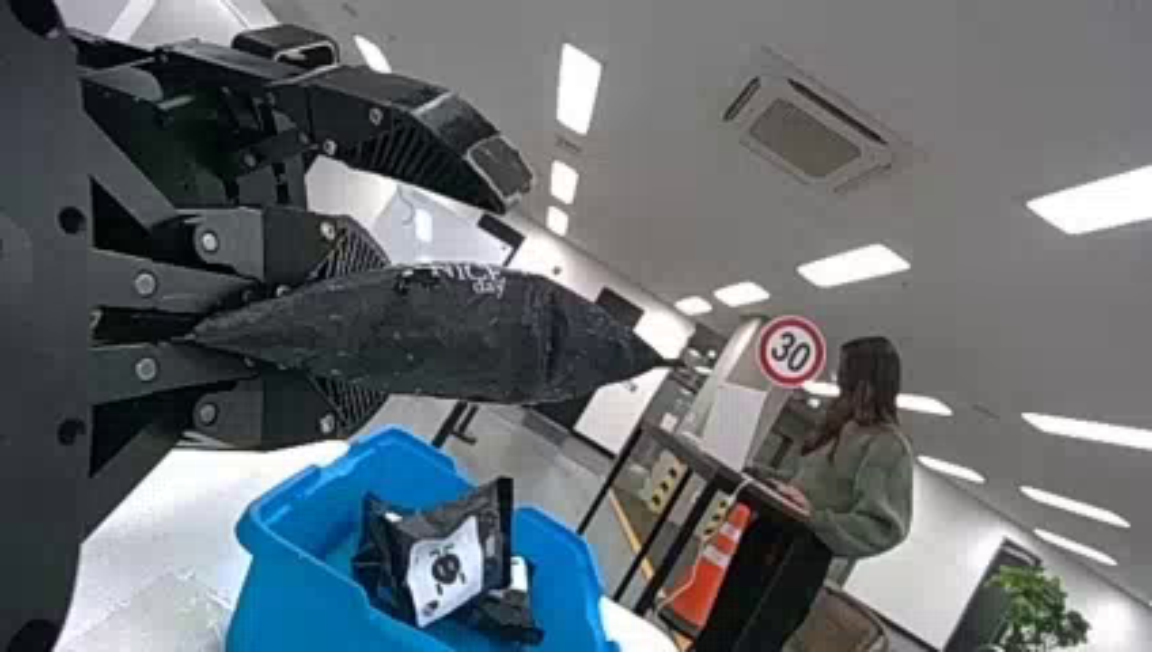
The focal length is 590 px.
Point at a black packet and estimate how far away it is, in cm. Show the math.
Pixel: (433, 555)
Edge pixels: (353, 566), (509, 546)
Span in the image = √((509 − 353)² + (566 − 546)²) = 157 px
Actual span ≈ 11.4 cm
Depth = focal length × actual span ÷ span in the image = 590 × 11.4 ÷ 157 = 42.8 cm
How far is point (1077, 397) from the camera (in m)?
3.994
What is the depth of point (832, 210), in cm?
360.1
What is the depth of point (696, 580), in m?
3.509
